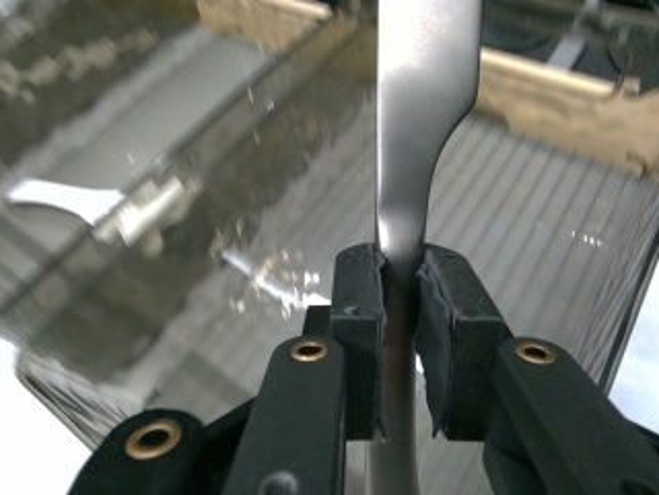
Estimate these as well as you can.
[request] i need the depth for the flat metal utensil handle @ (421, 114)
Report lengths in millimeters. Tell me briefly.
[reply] The depth of the flat metal utensil handle @ (421, 114) is 87 millimeters.
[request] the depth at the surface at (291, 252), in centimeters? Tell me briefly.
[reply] The surface at (291, 252) has a depth from the camera of 24 centimeters.
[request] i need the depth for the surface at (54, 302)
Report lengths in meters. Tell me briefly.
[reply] The estimated depth of the surface at (54, 302) from the camera is 0.16 meters.
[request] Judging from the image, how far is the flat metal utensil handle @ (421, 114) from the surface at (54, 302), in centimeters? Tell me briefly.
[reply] Between the flat metal utensil handle @ (421, 114) and the surface at (54, 302), the distance is 14 centimeters.
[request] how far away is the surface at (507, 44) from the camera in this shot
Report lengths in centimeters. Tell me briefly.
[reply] The surface at (507, 44) lies at roughly 24 centimeters from the camera.
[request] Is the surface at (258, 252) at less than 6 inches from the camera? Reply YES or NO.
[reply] NO
